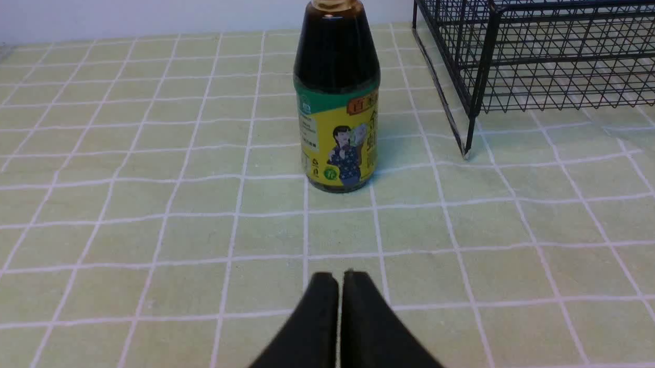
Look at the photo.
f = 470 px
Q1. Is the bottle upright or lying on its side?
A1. The bottle is standing upright.

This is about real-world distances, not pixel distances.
Q2. How much distance lies between the spot at x=32, y=298 and the spot at x=541, y=53, point to point? A rough figure will do. Tell me briefly.
A2. Best guess: 46 centimetres.

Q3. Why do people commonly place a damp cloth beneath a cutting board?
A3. A damp cloth helps to keep the cutting board from slipping during use.

Q4. Next: depth of the spot at x=599, y=174 minus depth of the dark-liquid bottle near x=338, y=100. A rough figure will do. Tell me briefly.
A4. About 6 centimetres further away.

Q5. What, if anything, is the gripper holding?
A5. Nothing

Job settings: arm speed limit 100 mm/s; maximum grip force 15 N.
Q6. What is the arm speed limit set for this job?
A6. 100 mm/s

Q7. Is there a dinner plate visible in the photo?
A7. No, there is no dinner plate visible in the photo.

Q8. How far is it from the dark-liquid bottle near x=338, y=100 over to the spot at x=25, y=109? A rough figure will do. Tell me briefly.
A8. Straight line: 33 centimetres.

